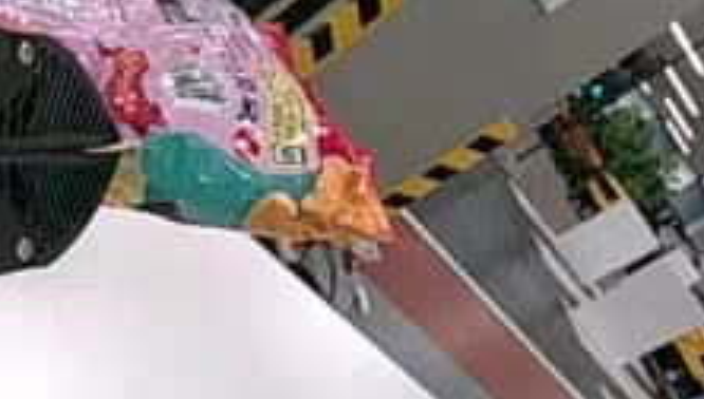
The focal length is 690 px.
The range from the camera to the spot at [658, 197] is 7.70 m.
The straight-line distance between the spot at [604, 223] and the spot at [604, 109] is 1.18 m.
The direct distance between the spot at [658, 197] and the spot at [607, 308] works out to 2.37 m.
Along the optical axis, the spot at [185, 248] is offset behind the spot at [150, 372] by 0.11 m.
